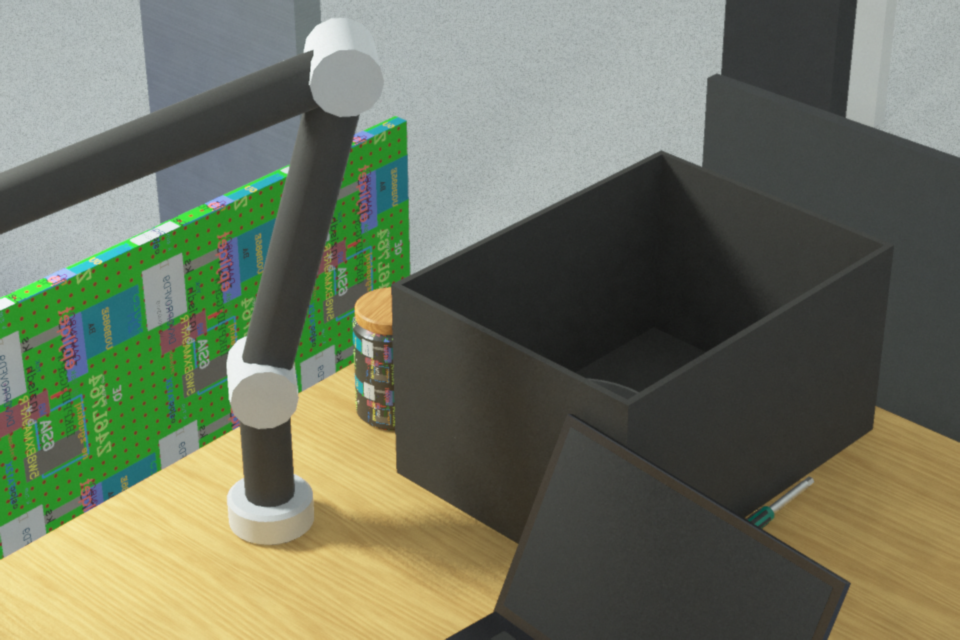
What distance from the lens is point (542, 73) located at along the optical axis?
490.3cm

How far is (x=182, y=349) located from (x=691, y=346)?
58.7 centimetres

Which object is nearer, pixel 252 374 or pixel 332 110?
pixel 332 110

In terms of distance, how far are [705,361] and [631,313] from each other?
423 mm

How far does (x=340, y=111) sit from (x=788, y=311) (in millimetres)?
475

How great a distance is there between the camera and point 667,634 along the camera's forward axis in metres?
1.765

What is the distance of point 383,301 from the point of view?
2137 millimetres

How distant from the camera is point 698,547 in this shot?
5.743 ft

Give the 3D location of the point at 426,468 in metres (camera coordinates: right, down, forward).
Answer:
(-0.053, 0.147, 2.065)

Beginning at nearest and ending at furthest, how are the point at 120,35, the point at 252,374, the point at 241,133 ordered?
the point at 241,133, the point at 252,374, the point at 120,35

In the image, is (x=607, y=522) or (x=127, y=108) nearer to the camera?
(x=607, y=522)

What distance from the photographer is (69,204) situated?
1751mm

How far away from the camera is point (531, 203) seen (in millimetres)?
4347

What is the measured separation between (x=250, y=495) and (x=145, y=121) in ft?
1.379

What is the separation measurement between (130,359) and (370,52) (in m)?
0.708

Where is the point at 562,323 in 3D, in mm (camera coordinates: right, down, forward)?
(88, 4, 2209)

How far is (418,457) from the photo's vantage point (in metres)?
2.068

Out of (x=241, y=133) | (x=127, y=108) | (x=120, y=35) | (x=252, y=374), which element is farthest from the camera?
(x=120, y=35)

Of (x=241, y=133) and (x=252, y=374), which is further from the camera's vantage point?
(x=252, y=374)

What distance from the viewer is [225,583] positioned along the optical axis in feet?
6.410

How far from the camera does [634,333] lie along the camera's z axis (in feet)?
7.599

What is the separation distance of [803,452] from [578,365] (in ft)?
0.965

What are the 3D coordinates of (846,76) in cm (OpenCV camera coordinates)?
(62.6, -41.6, 355.8)
